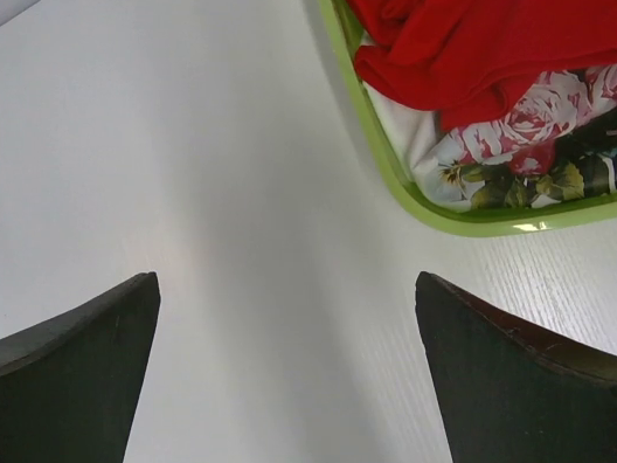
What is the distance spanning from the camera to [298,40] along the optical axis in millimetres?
385

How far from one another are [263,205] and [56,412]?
1.014 ft

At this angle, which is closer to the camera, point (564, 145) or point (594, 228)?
point (564, 145)

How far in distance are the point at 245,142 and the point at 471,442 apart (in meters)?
0.327

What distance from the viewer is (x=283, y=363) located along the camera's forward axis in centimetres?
38.0

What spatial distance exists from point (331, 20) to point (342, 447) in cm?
31.9

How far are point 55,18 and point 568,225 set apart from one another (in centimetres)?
49.5

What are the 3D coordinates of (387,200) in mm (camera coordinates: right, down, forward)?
(61, -24, 361)

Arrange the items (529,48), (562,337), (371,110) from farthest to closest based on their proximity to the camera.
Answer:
(371,110), (529,48), (562,337)

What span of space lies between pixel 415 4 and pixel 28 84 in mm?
395

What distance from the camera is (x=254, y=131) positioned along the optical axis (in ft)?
1.285

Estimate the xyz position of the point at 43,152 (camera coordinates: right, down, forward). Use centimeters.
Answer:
(-26.9, -8.0, 45.0)

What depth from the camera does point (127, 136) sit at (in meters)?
0.425

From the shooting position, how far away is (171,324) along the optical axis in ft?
1.335

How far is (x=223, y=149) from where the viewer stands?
0.399m

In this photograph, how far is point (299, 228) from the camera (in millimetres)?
379

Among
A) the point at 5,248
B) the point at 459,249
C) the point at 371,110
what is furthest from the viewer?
the point at 5,248

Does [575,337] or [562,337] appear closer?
[562,337]

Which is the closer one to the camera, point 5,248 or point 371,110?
point 371,110

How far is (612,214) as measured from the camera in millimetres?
254

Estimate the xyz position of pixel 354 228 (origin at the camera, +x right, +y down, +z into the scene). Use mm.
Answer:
(36, -2, 367)

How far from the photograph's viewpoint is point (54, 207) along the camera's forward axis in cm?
44.4

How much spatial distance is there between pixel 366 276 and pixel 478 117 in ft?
0.477
